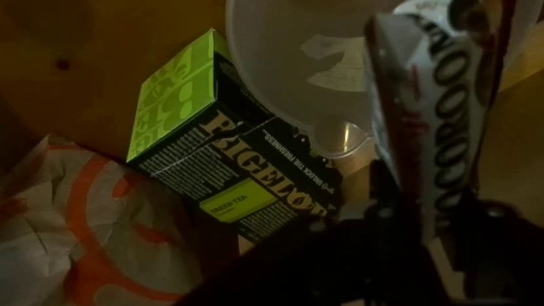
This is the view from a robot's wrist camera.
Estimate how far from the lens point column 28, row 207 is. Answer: 341 millimetres.
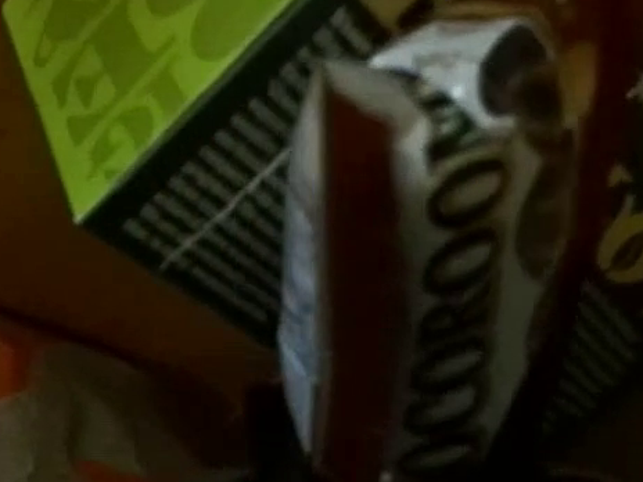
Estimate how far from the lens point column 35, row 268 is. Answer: 251 millimetres.
